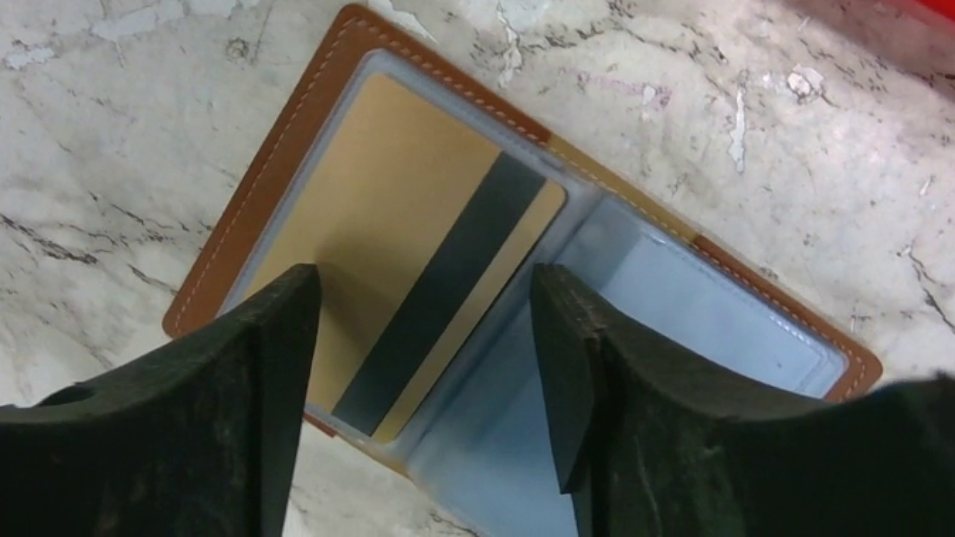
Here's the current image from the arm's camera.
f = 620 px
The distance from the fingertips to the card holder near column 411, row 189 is two centimetres.
